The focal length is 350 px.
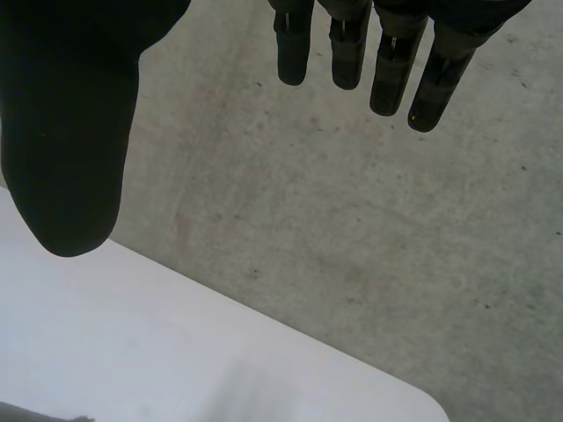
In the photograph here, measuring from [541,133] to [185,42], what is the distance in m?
0.67

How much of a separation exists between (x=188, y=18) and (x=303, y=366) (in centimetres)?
69.6

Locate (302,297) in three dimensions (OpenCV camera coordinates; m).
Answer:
(0.049, 0.184, 0.712)

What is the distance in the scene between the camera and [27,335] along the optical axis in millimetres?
440

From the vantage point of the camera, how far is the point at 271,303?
28.54 inches

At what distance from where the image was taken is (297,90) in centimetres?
65.7

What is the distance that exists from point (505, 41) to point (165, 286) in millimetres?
750

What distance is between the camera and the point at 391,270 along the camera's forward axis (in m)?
0.67

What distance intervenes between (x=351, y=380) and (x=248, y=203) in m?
0.39

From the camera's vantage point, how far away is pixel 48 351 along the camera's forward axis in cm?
42.7

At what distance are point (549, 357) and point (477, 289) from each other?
18.1cm

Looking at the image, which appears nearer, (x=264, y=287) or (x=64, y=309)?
(x=64, y=309)

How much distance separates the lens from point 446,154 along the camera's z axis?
62.5cm

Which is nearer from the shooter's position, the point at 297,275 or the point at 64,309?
the point at 64,309

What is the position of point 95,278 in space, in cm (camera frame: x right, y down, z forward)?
(-32.6, 12.5, 61.4)

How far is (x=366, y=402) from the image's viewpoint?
59.4 centimetres

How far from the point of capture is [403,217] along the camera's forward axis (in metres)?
0.66

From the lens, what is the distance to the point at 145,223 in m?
0.75

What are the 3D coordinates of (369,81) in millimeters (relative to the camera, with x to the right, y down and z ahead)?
(166, -232, 632)

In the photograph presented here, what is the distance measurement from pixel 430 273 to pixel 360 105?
345 mm
